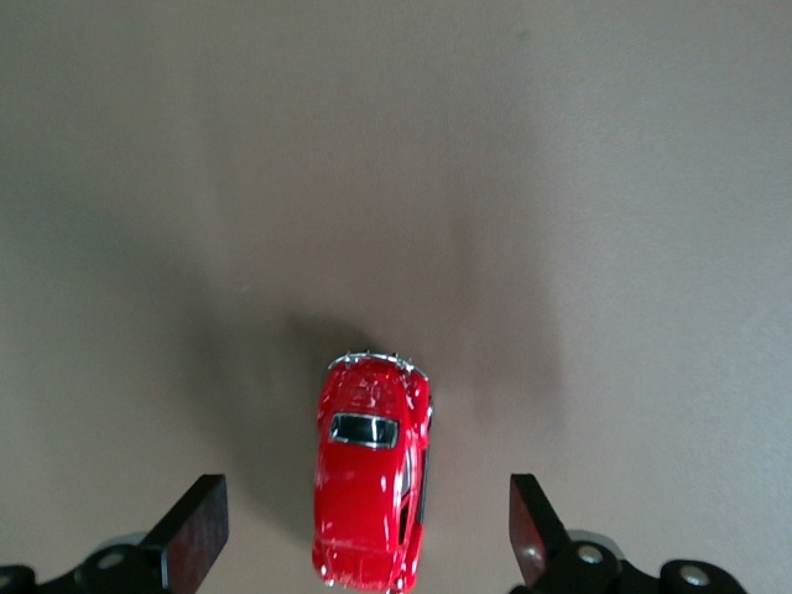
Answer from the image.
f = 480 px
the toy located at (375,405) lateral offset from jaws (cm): right 0.2
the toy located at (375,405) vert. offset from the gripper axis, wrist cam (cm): up 2.6
